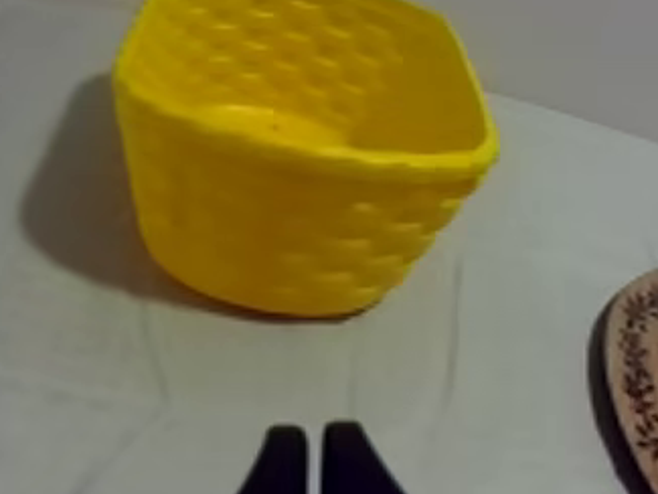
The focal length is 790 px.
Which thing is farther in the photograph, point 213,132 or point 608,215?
point 608,215

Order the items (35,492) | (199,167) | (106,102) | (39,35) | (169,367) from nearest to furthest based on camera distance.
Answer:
(35,492) < (199,167) < (169,367) < (106,102) < (39,35)

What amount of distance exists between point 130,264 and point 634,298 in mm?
324

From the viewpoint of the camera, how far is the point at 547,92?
2.345 feet

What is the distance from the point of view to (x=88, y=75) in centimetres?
55.1

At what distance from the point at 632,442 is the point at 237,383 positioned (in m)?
0.211

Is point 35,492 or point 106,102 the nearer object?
point 35,492

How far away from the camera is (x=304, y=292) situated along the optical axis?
0.392m

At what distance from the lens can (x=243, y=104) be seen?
0.553 metres

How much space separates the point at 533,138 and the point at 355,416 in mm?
384

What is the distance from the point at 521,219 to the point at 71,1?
42.3 centimetres

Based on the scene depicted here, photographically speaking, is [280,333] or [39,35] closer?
[280,333]

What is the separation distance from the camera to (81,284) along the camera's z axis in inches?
15.42

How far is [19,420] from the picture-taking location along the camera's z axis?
0.317 meters

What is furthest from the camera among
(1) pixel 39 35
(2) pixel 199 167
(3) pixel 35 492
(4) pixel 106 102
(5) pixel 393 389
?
(1) pixel 39 35

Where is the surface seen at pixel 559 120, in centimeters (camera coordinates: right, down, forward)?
(21.8, -12.1, 71.4)

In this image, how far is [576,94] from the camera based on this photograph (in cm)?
71.5

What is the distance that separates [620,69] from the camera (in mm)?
699

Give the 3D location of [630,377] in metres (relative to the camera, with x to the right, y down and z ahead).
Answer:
(0.177, 0.075, 0.432)

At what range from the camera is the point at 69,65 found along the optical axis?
559mm

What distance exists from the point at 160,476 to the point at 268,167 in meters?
0.139

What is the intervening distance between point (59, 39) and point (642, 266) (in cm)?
48.6

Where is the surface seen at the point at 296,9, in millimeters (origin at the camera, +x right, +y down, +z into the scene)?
(-22, -164, 523)
